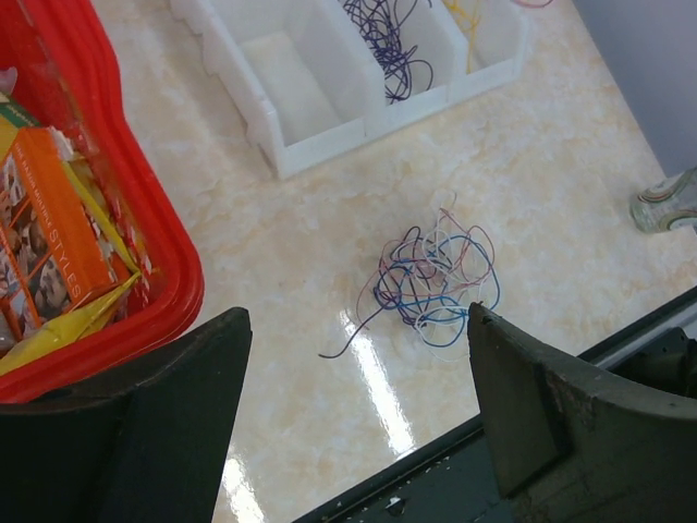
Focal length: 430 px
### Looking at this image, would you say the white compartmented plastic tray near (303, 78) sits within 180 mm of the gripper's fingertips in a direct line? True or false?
False

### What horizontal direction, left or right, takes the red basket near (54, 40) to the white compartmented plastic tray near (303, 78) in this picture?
right

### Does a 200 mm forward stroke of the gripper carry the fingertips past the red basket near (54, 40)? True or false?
True

